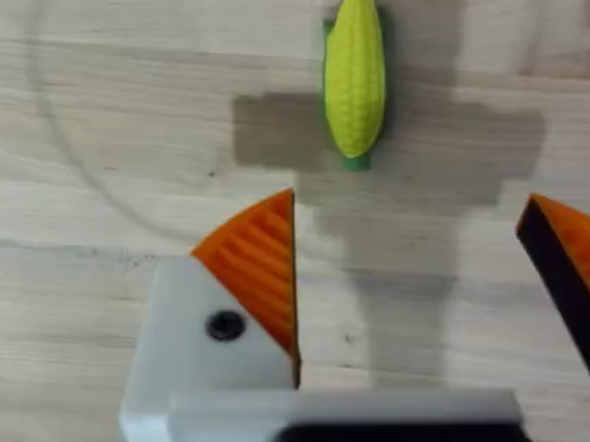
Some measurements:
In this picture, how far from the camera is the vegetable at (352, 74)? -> about 24.2 centimetres
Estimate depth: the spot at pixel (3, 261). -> about 33.2 centimetres
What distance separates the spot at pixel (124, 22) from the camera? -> about 28.1 centimetres
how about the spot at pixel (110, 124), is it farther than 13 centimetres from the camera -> yes
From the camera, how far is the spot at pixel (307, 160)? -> about 29.9 centimetres
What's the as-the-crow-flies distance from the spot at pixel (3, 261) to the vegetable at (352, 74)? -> about 26.5 centimetres
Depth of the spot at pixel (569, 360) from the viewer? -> about 33.2 centimetres
